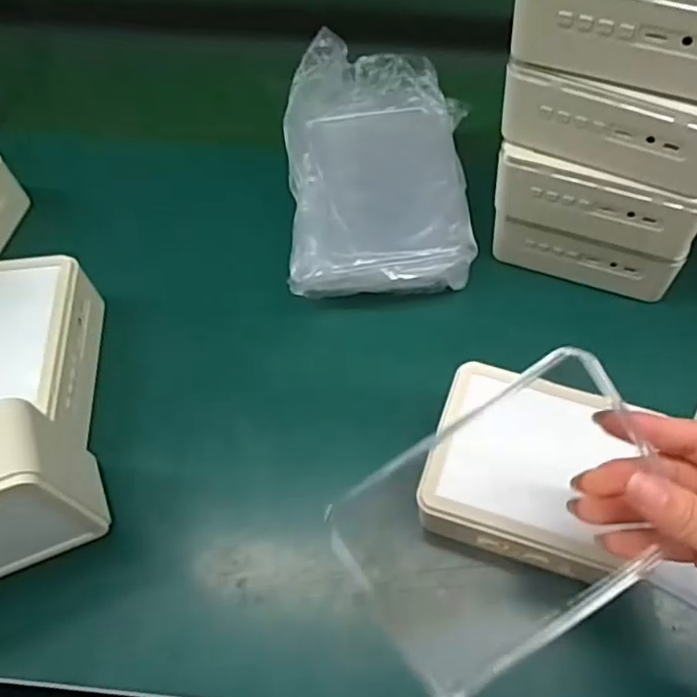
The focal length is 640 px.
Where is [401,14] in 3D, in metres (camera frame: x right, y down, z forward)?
(0.078, -0.455, 0.880)

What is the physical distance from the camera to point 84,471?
1.399 ft

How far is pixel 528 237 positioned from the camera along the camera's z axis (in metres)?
0.47

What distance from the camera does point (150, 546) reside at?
425mm

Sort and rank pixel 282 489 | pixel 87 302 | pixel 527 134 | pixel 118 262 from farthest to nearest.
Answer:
pixel 118 262 > pixel 87 302 > pixel 282 489 > pixel 527 134

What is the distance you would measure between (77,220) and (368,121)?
257 millimetres

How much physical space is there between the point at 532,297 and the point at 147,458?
1.011 feet

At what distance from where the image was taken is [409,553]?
40.6cm

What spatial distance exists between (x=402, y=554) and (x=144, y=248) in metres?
0.33

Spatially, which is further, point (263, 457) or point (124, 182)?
point (124, 182)

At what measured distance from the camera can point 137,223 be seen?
0.55 metres

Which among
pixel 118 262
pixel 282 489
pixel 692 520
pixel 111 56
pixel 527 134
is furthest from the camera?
pixel 111 56

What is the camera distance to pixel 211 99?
0.83m

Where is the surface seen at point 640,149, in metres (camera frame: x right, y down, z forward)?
(0.176, -0.119, 0.368)

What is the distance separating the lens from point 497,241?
0.49m

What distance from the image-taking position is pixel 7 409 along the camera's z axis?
0.37 meters

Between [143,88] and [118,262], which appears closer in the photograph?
[118,262]

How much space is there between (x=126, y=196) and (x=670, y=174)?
1.373 ft

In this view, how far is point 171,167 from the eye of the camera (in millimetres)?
577

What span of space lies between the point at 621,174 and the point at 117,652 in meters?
0.43

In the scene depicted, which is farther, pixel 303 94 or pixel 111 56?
pixel 111 56

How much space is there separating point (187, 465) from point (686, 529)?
314mm

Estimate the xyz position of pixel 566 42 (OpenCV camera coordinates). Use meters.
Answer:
(0.122, -0.170, 0.348)
